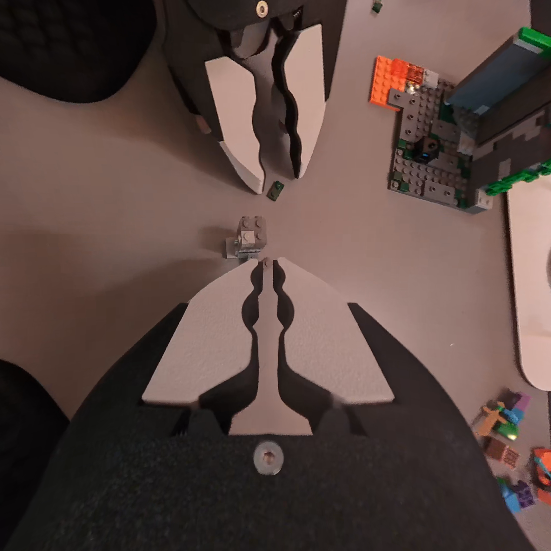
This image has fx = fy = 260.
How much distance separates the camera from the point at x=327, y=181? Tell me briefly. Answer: The depth is 23.1 cm.
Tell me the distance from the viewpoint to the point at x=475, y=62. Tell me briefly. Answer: About 28.0 cm.
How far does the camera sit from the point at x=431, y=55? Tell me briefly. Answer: 26.9 cm from the camera.
